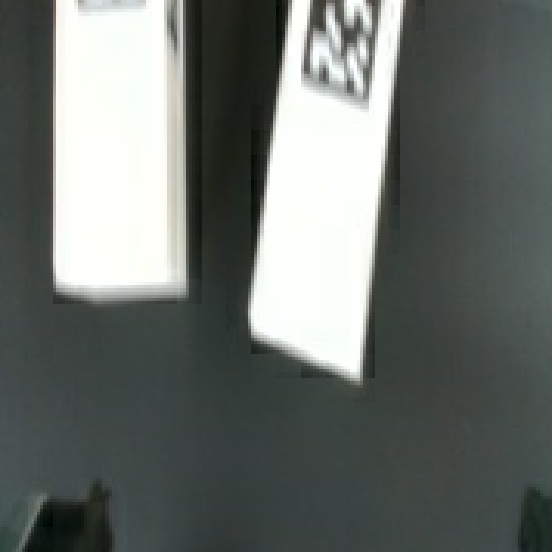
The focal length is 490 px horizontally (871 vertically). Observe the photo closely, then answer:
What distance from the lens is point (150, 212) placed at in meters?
0.134

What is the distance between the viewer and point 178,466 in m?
0.160

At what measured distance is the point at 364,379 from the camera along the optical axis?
0.531 ft

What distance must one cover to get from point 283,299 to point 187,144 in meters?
0.053

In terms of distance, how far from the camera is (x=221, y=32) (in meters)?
0.168

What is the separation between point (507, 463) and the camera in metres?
0.160

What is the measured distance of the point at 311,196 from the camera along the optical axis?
0.135 m

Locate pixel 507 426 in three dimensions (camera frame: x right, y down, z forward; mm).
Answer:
(76, 28, 161)

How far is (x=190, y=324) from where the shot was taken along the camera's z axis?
0.163 m

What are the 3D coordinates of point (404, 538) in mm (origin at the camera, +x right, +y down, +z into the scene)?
(42, 48, 159)

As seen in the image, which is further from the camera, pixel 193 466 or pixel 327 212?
pixel 193 466

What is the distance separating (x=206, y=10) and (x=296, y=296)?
7.0cm

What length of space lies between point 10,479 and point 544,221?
18.2cm

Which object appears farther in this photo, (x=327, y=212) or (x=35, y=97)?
(x=35, y=97)

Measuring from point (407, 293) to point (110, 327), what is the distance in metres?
0.099

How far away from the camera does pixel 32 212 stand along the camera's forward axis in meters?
0.164

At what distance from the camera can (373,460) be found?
160 millimetres

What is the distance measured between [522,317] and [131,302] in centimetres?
13.0

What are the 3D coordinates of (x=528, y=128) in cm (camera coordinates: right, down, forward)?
(8.6, -2.8, 16.7)

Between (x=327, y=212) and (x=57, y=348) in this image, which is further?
(x=57, y=348)

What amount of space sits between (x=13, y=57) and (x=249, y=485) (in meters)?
0.113
